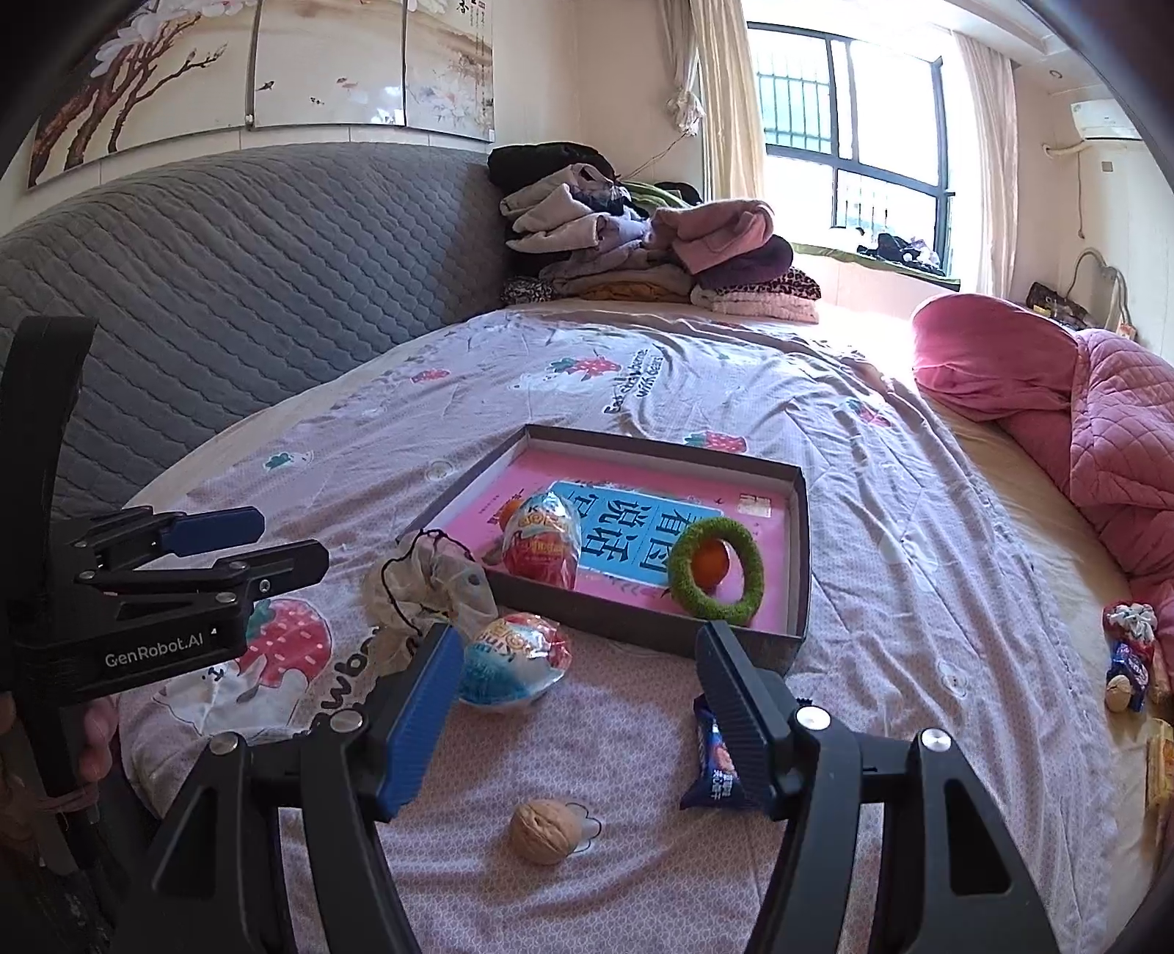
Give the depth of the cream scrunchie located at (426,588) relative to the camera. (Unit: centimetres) 28.2
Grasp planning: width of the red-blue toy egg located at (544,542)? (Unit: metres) 0.057
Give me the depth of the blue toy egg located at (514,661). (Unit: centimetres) 22.1
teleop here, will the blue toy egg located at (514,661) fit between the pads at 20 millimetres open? no
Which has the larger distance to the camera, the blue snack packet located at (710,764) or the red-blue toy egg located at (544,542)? red-blue toy egg
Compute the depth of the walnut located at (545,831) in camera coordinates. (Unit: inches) 6.6
